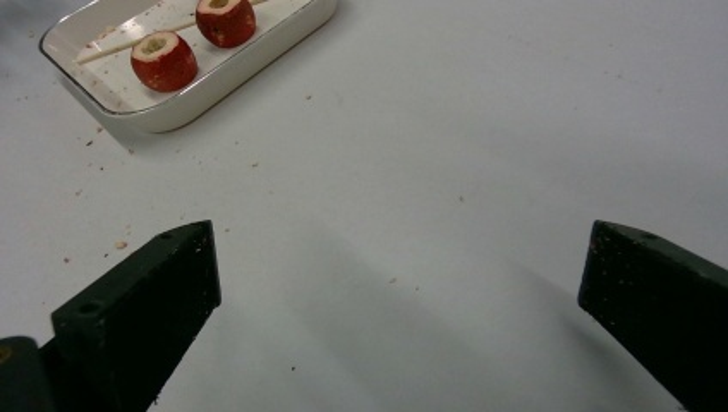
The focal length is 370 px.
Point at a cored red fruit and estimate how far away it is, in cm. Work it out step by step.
Pixel: (162, 55)
Endpoints: (139, 78), (187, 46)
Size in the image = √((187 - 139)² + (78 - 46)²) = 58 px
Real size ≈ 2.9 cm
Depth = focal length · real size / size in the image = 370 · 2.9 / 58 = 18.5 cm
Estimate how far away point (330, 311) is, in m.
0.12
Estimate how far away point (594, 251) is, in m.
0.08
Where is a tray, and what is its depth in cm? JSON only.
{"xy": [112, 21], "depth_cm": 25.2}
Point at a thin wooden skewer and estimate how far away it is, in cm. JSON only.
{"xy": [186, 24], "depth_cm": 23.8}
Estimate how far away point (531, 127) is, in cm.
14.5
